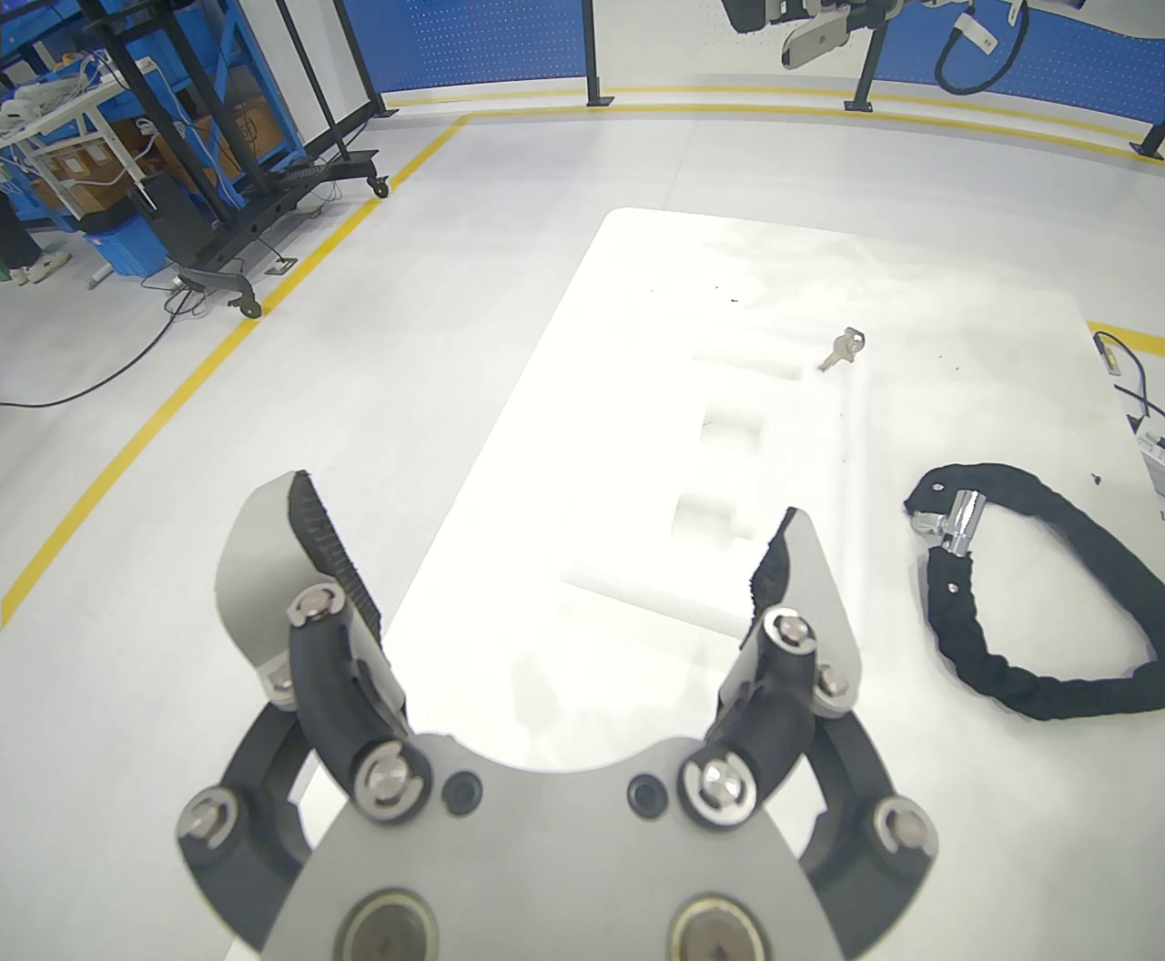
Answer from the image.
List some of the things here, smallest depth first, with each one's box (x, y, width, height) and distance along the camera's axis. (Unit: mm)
white foam tray: [384, 209, 781, 752]; 317 mm
black metal rolling stand: [78, 0, 312, 318]; 1649 mm
blue plastic bin: [86, 215, 81, 63]; 1943 mm
blue metal shelf: [5, 0, 301, 229]; 1947 mm
cardboard box: [155, 96, 129, 94]; 2191 mm

